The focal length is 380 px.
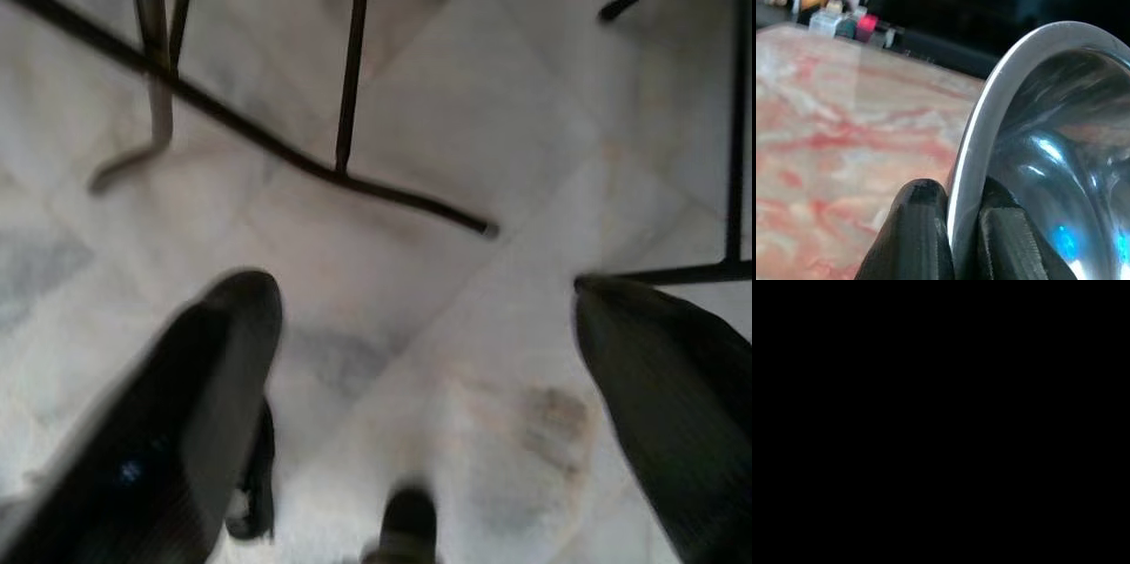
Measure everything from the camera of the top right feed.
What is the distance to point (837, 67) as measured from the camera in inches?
25.03

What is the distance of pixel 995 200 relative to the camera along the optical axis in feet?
0.247

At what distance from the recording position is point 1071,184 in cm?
17.3

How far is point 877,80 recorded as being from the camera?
2.092 ft

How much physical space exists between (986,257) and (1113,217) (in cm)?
13.9

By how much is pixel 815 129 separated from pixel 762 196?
140 millimetres

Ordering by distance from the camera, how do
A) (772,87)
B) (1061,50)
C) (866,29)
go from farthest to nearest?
(866,29), (772,87), (1061,50)

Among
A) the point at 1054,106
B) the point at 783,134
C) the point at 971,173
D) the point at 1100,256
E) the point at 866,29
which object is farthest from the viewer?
the point at 866,29

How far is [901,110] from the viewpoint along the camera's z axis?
0.550 metres

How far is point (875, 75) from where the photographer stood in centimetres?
65.5

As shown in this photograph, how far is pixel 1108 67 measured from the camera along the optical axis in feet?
0.464

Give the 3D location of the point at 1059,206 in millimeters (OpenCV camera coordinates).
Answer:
(53, 30, 169)

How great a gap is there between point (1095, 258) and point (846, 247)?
0.184m

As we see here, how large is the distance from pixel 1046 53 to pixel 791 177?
0.957 feet

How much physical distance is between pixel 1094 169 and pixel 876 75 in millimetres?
530

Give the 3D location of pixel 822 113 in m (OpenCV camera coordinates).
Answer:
(-0.153, -0.033, 0.469)

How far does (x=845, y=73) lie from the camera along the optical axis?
61.8 cm

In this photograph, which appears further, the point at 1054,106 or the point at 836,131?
the point at 836,131

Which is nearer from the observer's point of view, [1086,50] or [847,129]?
[1086,50]

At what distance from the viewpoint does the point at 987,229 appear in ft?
0.222

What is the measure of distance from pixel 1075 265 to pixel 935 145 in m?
0.325

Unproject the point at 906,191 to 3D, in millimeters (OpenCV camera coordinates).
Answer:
(-8, 11, 81)

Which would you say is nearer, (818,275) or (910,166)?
(818,275)
